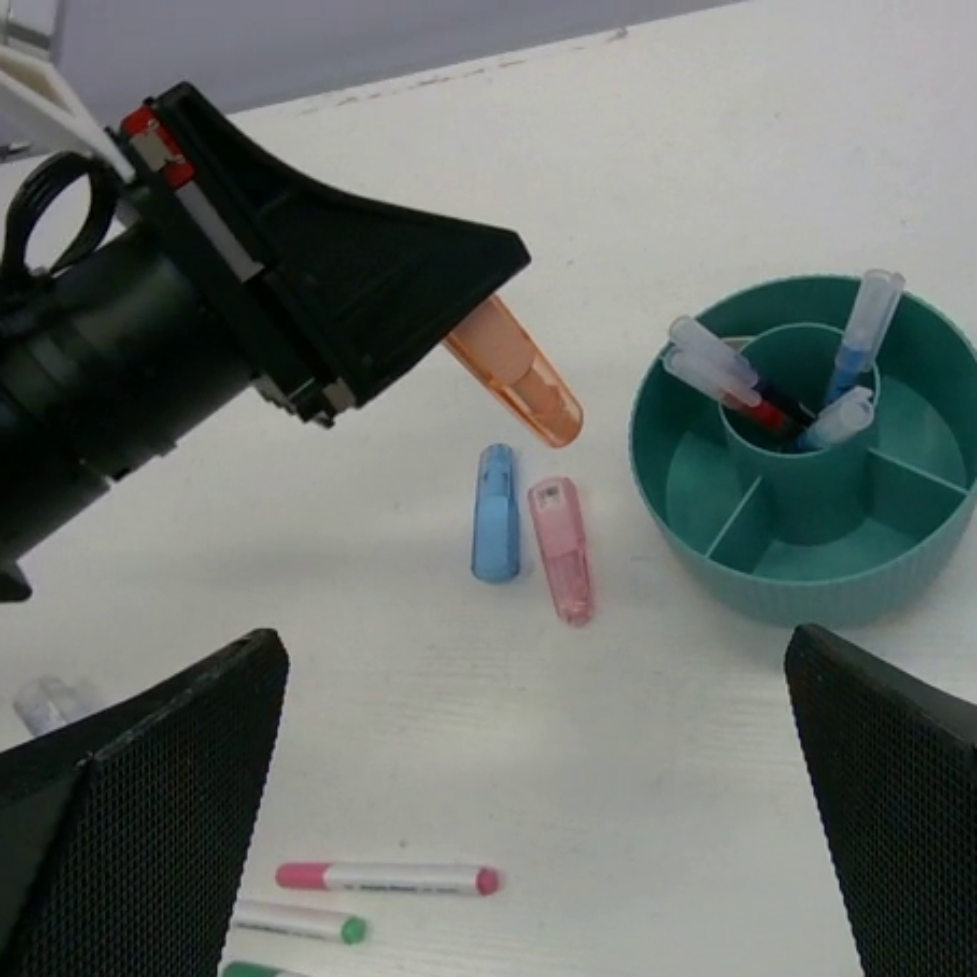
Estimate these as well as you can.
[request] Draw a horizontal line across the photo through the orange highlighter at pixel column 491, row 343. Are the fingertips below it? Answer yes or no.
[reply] Yes.
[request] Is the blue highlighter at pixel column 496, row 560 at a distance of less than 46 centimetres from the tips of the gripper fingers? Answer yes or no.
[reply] Yes.
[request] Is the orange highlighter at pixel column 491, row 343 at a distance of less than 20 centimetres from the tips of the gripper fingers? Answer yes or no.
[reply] Yes.
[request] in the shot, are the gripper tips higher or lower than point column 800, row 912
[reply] Higher.
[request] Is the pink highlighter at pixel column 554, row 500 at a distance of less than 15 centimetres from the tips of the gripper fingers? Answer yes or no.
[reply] No.
